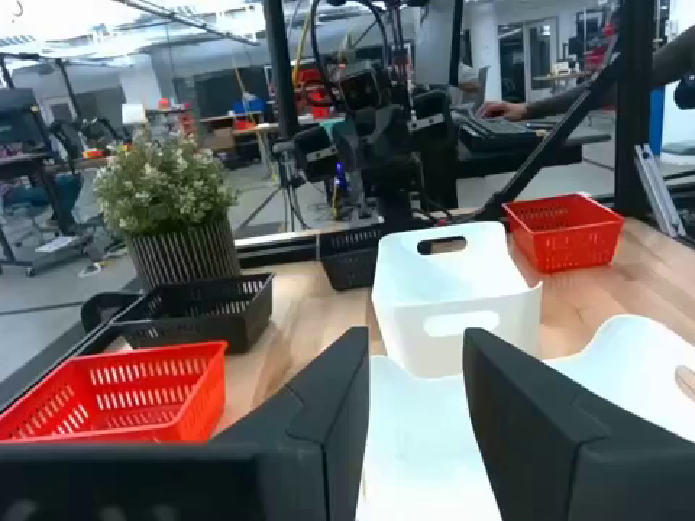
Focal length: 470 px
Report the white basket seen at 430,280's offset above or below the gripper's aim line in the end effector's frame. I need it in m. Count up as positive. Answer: -0.131
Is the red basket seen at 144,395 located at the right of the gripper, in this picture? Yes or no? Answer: no
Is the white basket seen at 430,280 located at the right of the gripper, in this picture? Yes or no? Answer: yes
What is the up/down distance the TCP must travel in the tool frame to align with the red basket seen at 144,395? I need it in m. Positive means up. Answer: -0.228
